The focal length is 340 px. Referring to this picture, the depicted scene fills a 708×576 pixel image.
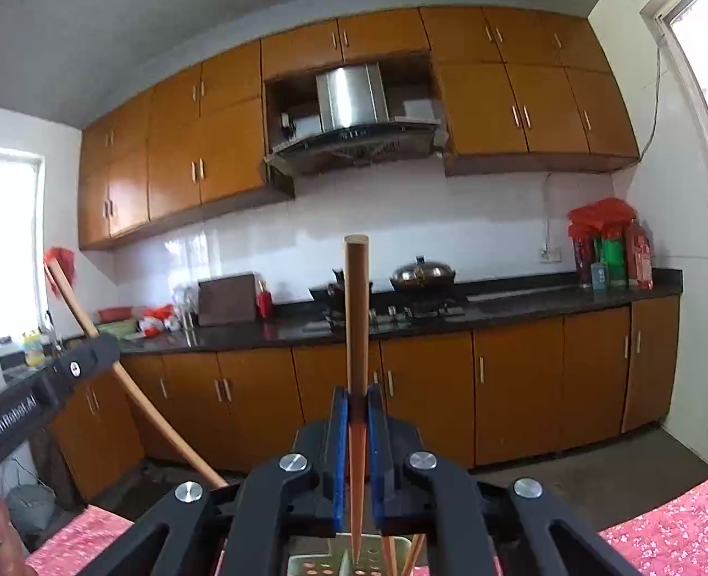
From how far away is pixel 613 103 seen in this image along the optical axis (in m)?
1.262

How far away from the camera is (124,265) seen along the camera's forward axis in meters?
2.250

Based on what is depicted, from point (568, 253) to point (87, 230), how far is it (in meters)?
3.180

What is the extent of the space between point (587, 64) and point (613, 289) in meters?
1.303

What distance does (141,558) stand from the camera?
4.2 centimetres

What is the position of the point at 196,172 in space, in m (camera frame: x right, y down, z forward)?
(-0.869, -0.648, 1.661)

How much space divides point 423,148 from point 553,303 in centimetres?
102.5

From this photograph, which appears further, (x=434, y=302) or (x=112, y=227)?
(x=112, y=227)

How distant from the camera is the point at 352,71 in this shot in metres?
1.541

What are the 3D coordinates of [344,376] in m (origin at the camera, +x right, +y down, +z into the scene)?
(-0.042, 0.370, 1.386)

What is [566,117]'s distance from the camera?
1333mm

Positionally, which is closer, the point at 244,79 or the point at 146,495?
the point at 146,495

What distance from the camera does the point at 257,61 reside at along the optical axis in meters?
1.560

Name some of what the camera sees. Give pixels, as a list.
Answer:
- standing sticks (389,560)

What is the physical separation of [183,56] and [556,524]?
2.586 m

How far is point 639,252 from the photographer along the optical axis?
1242mm

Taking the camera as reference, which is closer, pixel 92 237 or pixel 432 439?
pixel 432 439

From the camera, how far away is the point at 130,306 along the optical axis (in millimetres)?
2078
